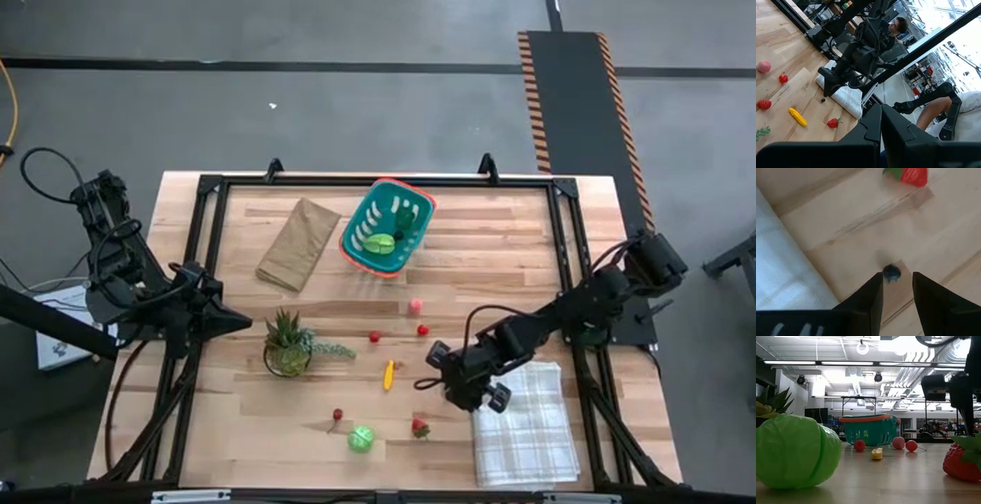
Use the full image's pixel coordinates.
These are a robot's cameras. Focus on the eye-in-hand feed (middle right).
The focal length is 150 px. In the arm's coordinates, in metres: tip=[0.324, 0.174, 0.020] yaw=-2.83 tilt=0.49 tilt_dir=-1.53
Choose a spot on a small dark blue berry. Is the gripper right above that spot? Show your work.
Small dark blue berry: pixel (892, 273)
Going straight down, the gripper lands at: (895, 276)
Gap right in the image ≈ -0.003 m
Gap up in the image ≈ 0.003 m
Image right, in the arm's axes = (cos(yaw), sin(yaw)) = (cos(-2.83), sin(-2.83)) = (-0.952, -0.307)
Image up, in the arm's axes = (-sin(yaw), cos(yaw)) = (0.307, -0.952)
Move = gap right · image right + gap up · image up = -0.003 · (-0.952, -0.307) + 0.003 · (0.307, -0.952) = (0.004, -0.002) m
Goal = tip + move = (0.324, 0.174) + (0.004, -0.002) = (0.328, 0.172) m
Distance to move = √(0.004² + (-0.002)²) = 0.004 m
Lined up (within 0.02 m)? 0.004 < 0.02, so yes
